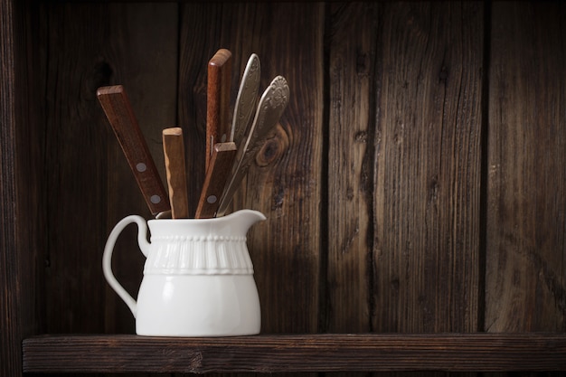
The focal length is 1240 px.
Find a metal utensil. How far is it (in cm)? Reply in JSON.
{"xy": [256, 136], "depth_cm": 106.4}
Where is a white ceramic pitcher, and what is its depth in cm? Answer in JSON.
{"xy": [193, 277], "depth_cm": 104.1}
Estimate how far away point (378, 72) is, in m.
1.182
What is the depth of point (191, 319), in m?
1.035
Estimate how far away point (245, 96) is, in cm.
106.2
